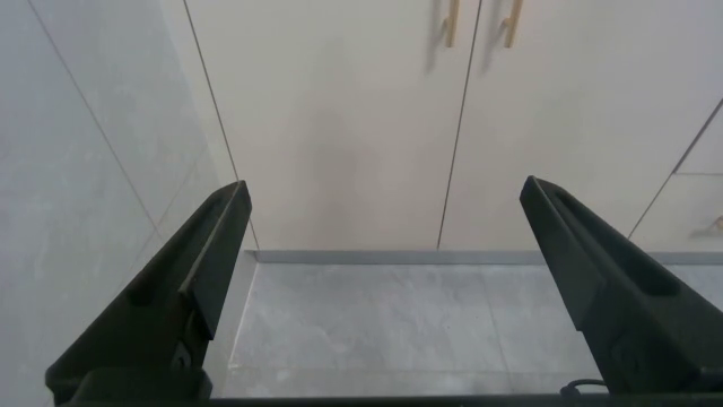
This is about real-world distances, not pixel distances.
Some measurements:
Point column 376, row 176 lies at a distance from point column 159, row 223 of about 362 mm.
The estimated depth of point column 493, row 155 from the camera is 643 mm.
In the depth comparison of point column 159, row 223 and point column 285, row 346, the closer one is point column 159, row 223.
